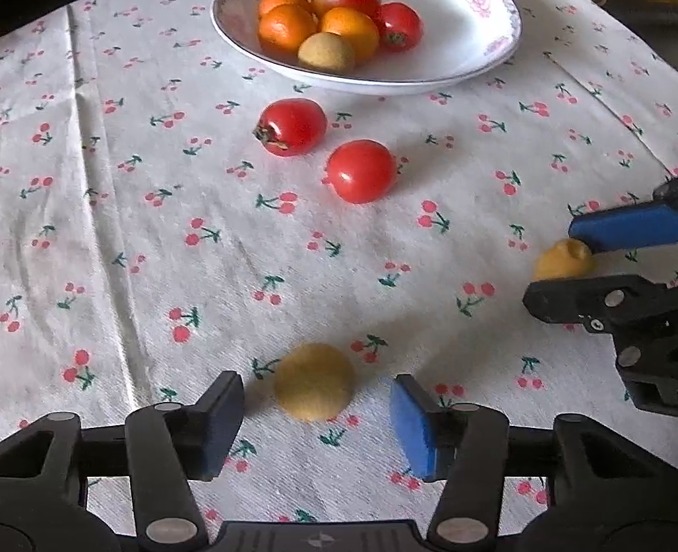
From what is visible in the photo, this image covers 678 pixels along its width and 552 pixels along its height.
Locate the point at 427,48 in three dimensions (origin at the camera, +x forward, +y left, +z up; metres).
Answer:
(0.261, -0.052, 0.131)

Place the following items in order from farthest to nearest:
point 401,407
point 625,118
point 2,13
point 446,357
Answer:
point 2,13 → point 625,118 → point 446,357 → point 401,407

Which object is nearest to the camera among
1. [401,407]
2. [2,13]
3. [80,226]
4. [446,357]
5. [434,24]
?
[401,407]

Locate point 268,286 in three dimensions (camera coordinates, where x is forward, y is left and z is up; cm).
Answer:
(18.3, 2.6, -0.4)

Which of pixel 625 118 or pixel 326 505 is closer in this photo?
pixel 326 505

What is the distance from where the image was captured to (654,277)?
0.192 metres

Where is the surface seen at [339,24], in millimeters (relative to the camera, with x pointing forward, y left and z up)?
(227, -1, 127)

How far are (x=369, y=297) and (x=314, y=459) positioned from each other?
63mm

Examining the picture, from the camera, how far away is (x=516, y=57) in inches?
10.70

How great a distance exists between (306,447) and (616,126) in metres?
0.238

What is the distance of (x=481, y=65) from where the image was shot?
21.3 centimetres

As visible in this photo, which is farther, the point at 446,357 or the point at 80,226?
the point at 80,226

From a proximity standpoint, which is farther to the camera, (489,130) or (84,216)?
(489,130)

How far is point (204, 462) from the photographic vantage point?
0.099 m

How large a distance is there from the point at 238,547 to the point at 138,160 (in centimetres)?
20.3

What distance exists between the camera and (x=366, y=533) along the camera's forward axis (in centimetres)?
6.1

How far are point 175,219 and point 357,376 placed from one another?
0.333 feet

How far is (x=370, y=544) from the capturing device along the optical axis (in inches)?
2.30

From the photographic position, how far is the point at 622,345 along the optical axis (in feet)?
0.413

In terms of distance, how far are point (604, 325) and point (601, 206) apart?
9.5 centimetres

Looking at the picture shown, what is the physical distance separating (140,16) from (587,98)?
0.302 metres

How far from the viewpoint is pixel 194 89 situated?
24.8 cm

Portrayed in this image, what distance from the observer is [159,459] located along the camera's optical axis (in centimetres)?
7.8
